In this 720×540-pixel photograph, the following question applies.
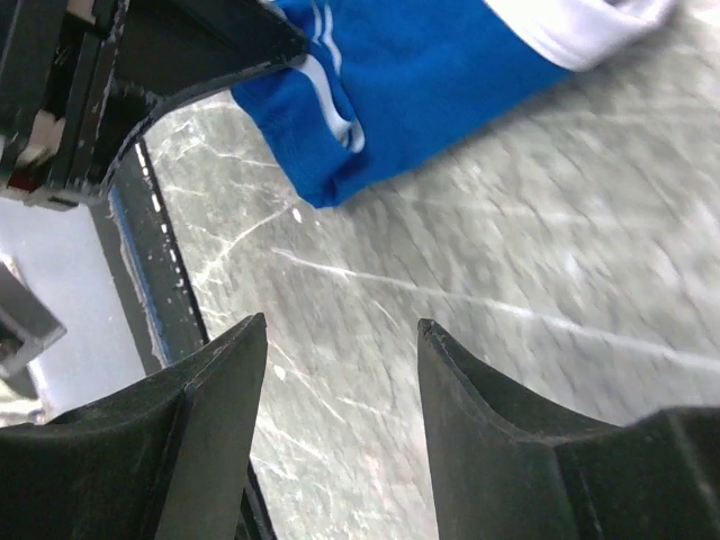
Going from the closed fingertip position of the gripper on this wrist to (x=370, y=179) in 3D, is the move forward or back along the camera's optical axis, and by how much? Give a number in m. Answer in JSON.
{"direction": "forward", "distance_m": 0.062}

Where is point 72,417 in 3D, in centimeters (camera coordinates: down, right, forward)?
(2.3, -4.4, 7.4)

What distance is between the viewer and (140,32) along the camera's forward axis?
0.561 feet

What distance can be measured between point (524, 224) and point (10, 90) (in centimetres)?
16.7

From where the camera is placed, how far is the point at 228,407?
0.106 m

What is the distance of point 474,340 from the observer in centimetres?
21.1

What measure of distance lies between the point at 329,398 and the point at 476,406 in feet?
0.708

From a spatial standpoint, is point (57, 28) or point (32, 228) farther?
point (32, 228)

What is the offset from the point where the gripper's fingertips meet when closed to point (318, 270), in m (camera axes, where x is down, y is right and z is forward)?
(-0.018, -0.016, 0.115)

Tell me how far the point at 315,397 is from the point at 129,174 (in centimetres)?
22.9

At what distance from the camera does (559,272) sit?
180 mm

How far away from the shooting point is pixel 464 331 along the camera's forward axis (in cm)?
21.4

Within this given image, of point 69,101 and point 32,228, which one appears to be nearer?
point 69,101

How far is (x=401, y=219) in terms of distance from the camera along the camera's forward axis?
0.221 m

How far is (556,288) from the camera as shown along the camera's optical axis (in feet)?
0.598

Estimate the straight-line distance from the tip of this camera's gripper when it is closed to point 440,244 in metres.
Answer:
0.079

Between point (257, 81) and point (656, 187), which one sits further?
point (257, 81)

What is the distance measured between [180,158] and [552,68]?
0.255 m

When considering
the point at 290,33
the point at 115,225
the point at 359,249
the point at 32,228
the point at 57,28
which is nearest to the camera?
the point at 57,28

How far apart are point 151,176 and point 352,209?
0.643 ft

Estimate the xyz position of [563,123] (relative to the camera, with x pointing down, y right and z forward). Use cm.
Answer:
(-5.0, 7.0, 16.7)

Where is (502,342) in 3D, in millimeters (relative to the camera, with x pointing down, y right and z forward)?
(30, 59, 203)

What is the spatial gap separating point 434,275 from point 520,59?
0.319ft

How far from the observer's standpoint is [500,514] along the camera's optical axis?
0.062 metres

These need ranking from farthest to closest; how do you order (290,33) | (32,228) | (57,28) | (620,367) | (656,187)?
(32,228) > (290,33) > (620,367) > (656,187) > (57,28)

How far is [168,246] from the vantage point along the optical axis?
0.365 meters

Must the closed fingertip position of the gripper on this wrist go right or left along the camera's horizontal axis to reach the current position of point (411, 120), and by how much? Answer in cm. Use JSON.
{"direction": "right", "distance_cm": 2.6}
